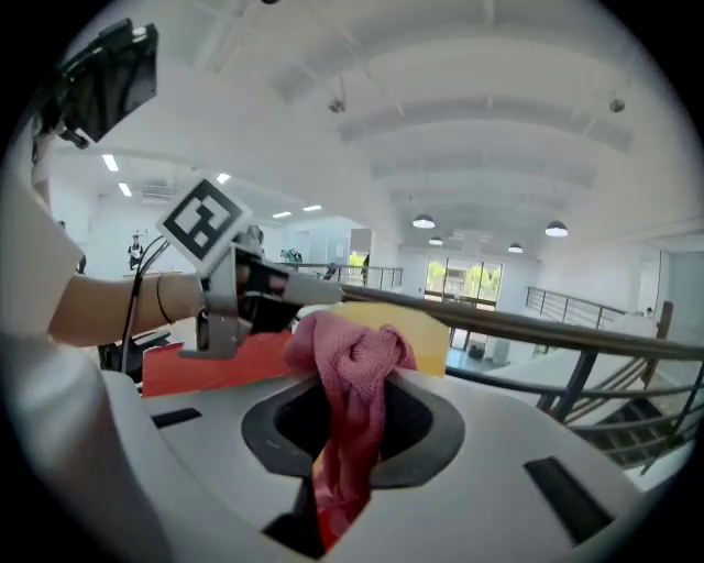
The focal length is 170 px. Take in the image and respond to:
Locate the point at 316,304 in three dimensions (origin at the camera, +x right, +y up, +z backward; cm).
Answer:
(-4.1, -2.3, -17.1)

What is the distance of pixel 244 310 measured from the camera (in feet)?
0.565

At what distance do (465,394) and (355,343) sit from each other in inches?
2.36

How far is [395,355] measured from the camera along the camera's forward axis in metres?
0.087

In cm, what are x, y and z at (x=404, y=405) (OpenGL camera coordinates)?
(2.4, -5.9, -6.8)

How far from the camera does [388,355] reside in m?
0.085

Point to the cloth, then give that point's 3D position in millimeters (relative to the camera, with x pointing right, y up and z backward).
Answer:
(349, 362), at (-3, -42, -82)

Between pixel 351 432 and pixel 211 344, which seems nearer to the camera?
pixel 351 432

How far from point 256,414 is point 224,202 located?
5.45 inches

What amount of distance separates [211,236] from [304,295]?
9.5 cm

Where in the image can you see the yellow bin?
(424,324)

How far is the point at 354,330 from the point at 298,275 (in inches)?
3.49

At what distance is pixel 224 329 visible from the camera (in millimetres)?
123

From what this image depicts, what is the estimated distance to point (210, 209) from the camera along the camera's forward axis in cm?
9.6

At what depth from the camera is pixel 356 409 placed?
0.079m

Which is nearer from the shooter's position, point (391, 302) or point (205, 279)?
point (205, 279)

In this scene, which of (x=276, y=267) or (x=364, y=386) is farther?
(x=276, y=267)

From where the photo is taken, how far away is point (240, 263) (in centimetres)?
13.0

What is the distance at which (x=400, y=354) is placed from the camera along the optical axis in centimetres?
9.2
